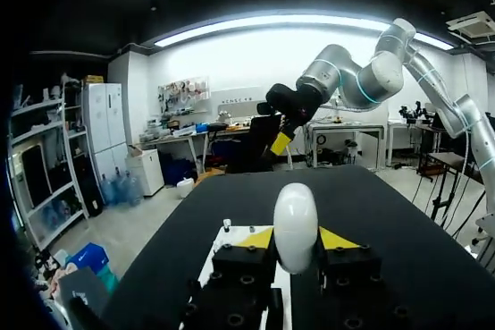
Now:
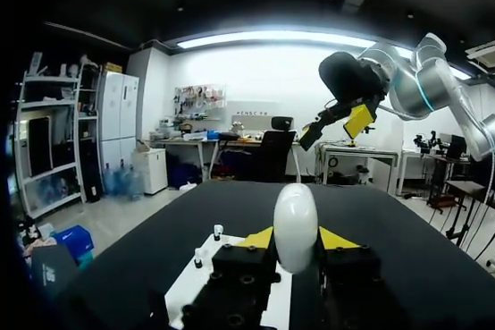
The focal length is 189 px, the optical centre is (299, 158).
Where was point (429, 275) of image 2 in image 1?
[401, 244]
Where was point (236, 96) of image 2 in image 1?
[219, 85]
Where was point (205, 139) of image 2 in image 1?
[194, 132]
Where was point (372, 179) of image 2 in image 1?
[361, 152]
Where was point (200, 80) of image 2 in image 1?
[182, 75]
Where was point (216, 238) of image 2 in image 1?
[226, 230]
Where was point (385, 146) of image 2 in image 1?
[371, 119]
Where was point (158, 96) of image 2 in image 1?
[142, 97]
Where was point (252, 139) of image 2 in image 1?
[240, 126]
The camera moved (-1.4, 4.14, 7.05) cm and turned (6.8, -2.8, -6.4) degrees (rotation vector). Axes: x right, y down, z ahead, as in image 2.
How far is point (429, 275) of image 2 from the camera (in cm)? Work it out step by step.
Same point in image 1: (401, 244)
Lens distortion: too large to triangulate
Depth by eye ≈ 21.1 cm
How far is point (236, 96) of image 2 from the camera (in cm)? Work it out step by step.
Same point in image 1: (219, 85)
Lens distortion: too large to triangulate
Depth by eye ≈ 298.1 cm
